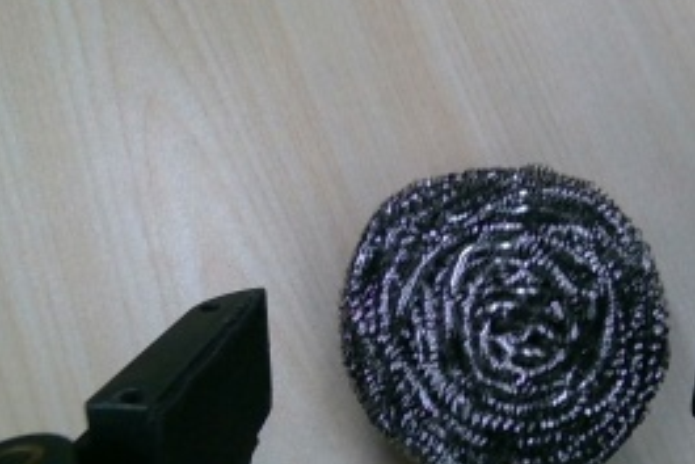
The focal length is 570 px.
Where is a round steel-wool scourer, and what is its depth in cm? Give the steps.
Location: (507, 326)
Edges: (343, 350), (663, 310)
Span in the image = √((663 − 343)² + (350 − 310)²) = 322 px
Real span ≈ 5.6 cm
Distance = focal length × real span / span in the image = 570 × 5.6 / 322 = 9.9 cm
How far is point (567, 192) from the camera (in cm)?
10.0
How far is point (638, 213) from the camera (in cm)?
13.5
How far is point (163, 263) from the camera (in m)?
0.137
